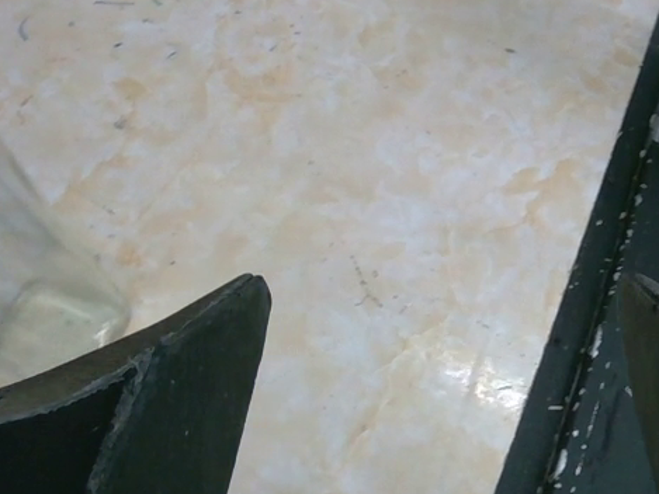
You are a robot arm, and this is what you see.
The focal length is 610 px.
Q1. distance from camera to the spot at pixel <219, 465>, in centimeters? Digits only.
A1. 12.7

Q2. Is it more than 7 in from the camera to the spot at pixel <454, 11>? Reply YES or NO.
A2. YES

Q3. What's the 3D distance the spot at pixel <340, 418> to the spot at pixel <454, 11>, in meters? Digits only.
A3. 0.283

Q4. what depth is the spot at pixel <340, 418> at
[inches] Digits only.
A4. 11.1

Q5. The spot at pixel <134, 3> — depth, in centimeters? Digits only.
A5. 41.5

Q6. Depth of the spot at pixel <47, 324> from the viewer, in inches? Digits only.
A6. 12.2

